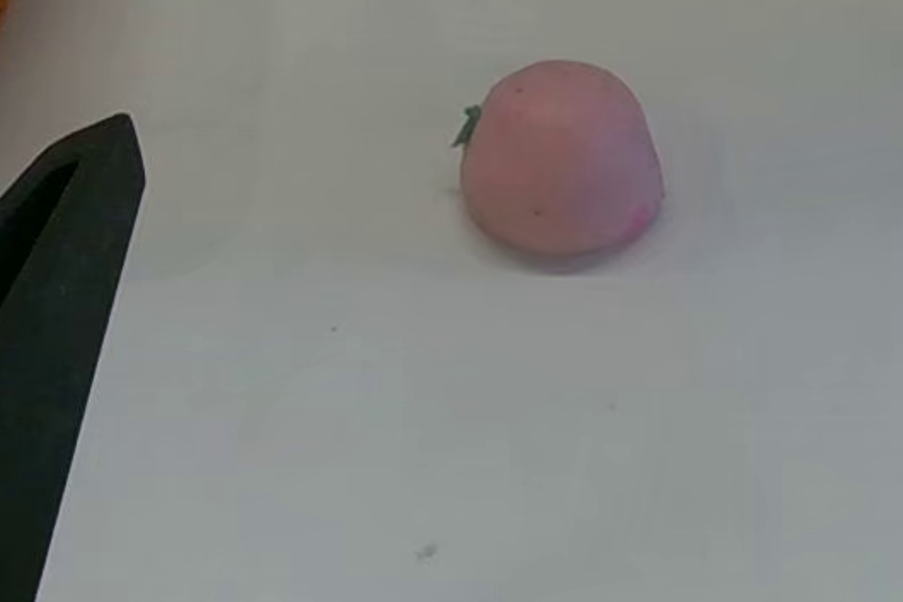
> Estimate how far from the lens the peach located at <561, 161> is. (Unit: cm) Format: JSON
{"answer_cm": 31.7}
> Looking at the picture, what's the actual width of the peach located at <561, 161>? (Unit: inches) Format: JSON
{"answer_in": 2.4}
